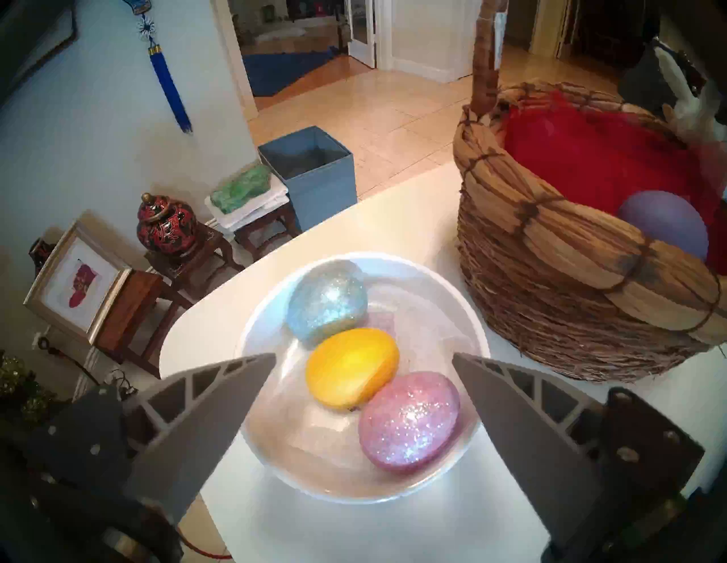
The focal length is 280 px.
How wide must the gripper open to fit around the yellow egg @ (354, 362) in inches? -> 2.0
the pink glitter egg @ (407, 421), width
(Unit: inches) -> 2.1
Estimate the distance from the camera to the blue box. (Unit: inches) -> 56.5
